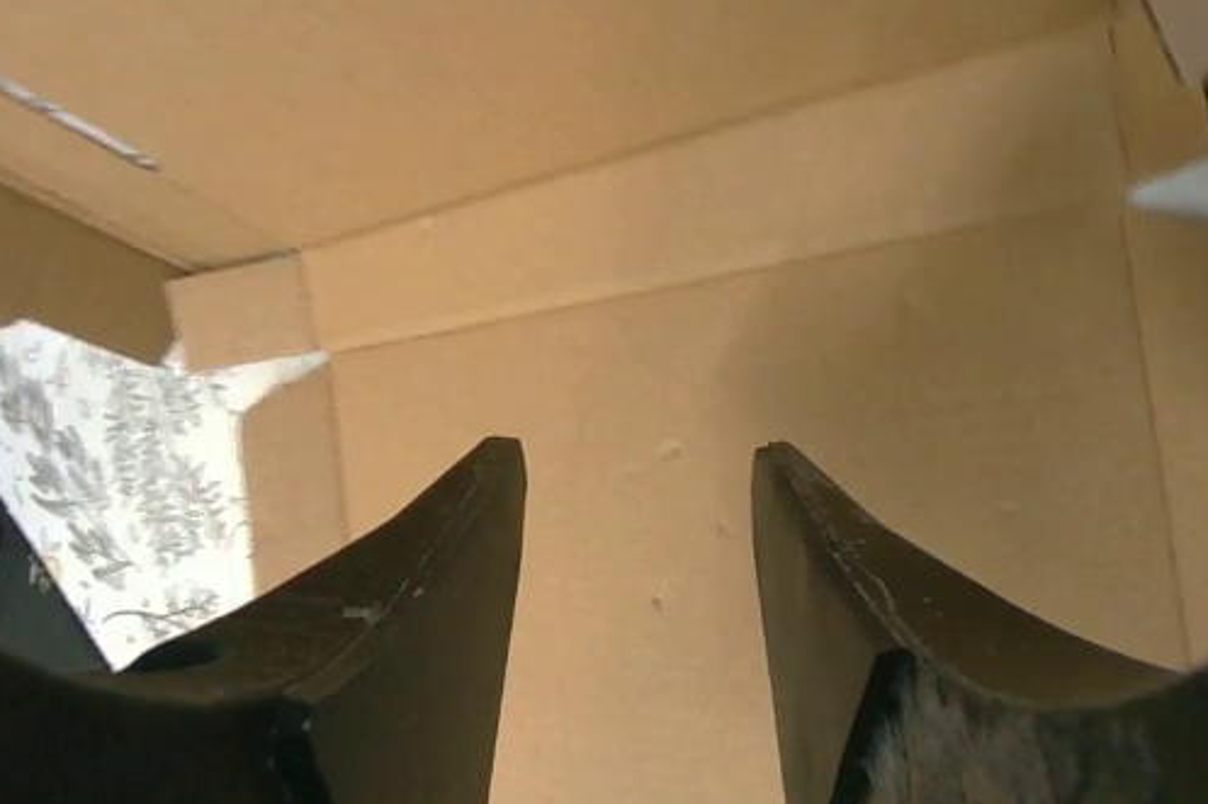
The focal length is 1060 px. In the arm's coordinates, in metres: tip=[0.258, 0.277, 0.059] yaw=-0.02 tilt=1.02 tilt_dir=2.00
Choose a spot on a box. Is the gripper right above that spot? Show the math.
Box: at (613, 81)
Going straight down, the gripper lands at: (813, 435)
Error right in the picture ~ -0.027 m
Error up in the picture ~ 0.064 m
Picture right, in the arm's axes = (cos(yaw), sin(yaw)) = (cos(-0.02), sin(-0.02)) = (1.000, -0.020)
Picture up, in the arm's axes = (-sin(yaw), cos(yaw)) = (0.020, 1.000)
Move = error right * picture right + error up * picture up = -0.027 * (1.000, -0.020) + 0.064 * (0.020, 1.000) = (-0.026, 0.065) m
New position = tip + move = (0.258, 0.277) + (-0.026, 0.065) = (0.232, 0.342) m
Length of the move = sqrt((-0.026)**2 + 0.065**2) = 0.070 m
Lined up (within 0.02 m)? 0.070 >= 0.02, so no
